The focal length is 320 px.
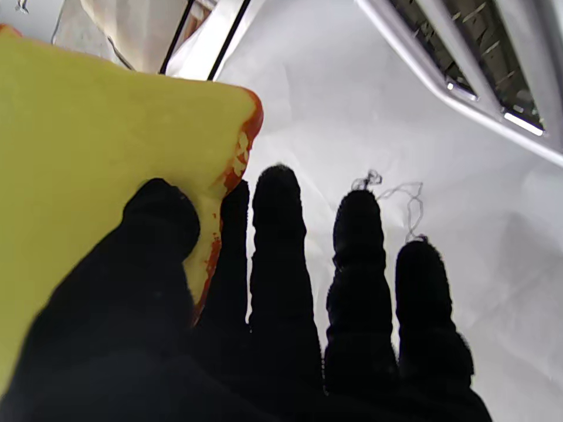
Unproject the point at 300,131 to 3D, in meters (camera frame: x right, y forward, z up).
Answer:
(0.050, 0.838, 0.204)

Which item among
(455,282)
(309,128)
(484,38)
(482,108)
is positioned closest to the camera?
(484,38)

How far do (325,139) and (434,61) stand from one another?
60.8cm

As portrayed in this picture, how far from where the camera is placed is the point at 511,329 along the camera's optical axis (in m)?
0.574

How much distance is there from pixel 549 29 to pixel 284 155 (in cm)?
78.9

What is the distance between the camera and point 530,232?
621 millimetres

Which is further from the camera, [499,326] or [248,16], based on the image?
[248,16]

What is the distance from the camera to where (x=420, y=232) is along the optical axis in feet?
2.422

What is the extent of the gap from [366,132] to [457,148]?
7.87 inches

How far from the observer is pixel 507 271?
618 mm

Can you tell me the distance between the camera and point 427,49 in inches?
7.87

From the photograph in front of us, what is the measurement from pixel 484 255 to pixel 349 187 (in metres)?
0.329

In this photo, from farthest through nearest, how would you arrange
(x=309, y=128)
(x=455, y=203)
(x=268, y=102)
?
1. (x=268, y=102)
2. (x=309, y=128)
3. (x=455, y=203)

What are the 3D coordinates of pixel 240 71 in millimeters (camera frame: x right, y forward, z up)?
(-118, 939, 398)

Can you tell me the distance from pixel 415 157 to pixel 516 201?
222 mm

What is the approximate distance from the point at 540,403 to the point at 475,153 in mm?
478

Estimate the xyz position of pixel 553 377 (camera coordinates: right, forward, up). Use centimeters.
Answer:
(46.3, 51.4, -28.3)

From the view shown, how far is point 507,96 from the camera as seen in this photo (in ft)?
0.583

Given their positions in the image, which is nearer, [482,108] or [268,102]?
[482,108]

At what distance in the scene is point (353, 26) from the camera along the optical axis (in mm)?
764

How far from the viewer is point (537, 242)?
609 mm

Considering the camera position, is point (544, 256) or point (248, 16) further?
point (248, 16)

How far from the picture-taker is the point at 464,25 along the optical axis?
0.467 ft
